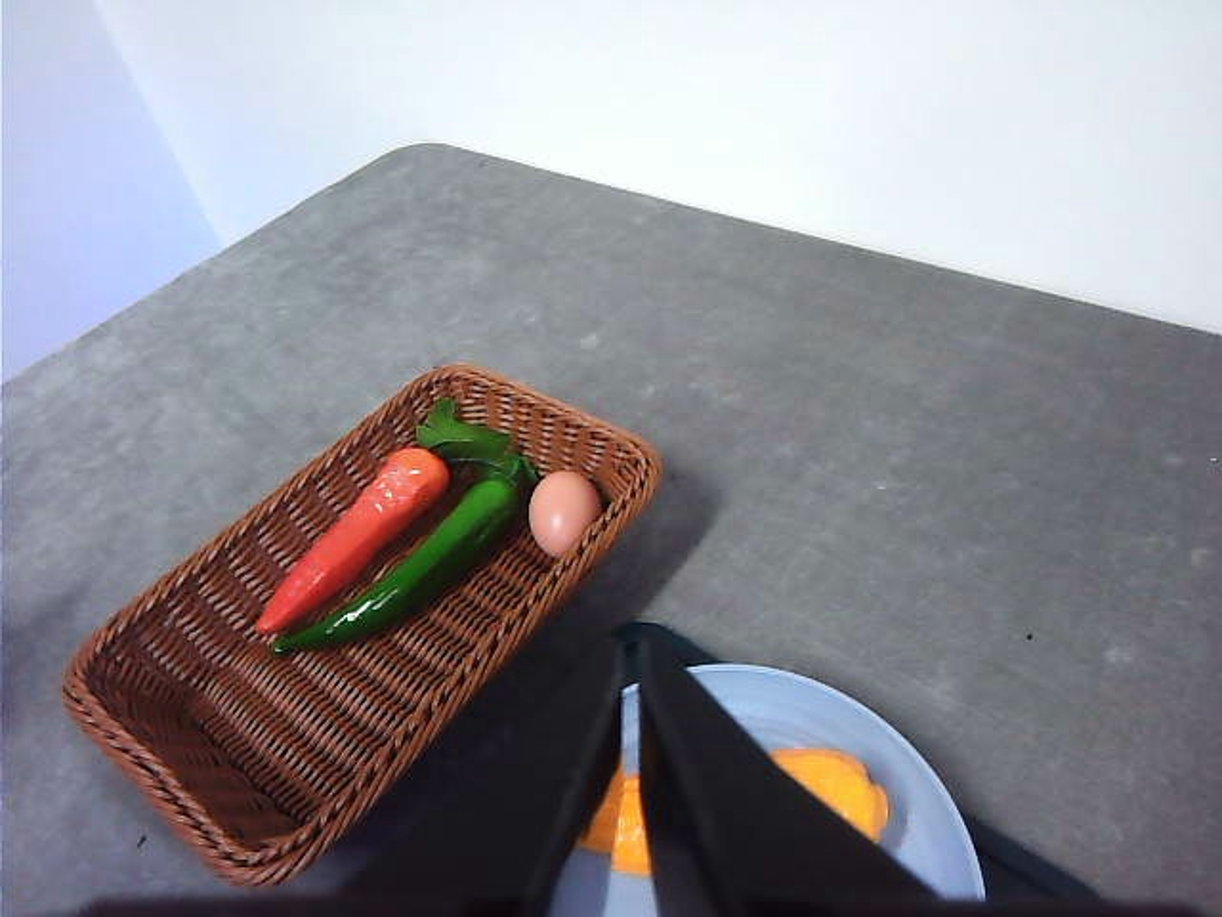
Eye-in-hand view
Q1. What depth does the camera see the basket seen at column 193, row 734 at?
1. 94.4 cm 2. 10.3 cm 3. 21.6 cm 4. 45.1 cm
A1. 4

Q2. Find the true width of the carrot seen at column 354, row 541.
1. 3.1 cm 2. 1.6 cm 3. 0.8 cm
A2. 1

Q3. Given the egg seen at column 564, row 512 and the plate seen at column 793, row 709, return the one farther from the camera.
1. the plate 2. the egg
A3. 2

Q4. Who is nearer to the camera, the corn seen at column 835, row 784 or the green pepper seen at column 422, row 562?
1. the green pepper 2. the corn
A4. 2

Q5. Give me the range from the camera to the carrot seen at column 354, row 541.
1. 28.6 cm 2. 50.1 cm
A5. 2

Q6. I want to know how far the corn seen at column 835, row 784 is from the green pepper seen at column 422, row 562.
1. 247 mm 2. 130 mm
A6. 1

